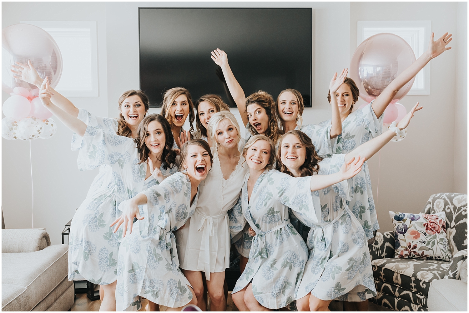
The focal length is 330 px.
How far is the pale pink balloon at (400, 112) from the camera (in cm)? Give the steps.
Edge pixels: (396, 102), (398, 122)
Actual size ≈ 16.4 cm
Size in pixels = sqrt((398 - 396)^2 + (122 - 102)^2) = 20 px
Depth = focal length * actual size / size in pixels = 330 * 16.4 / 20 = 270.6 cm
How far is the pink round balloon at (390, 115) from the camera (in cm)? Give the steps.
Edge pixels: (392, 103), (389, 124)
Actual size ≈ 17.5 cm
Size in pixels = sqrt((392 - 389)^2 + (124 - 103)^2) = 21 px
Depth = focal length * actual size / size in pixels = 330 * 17.5 / 21 = 275.0 cm
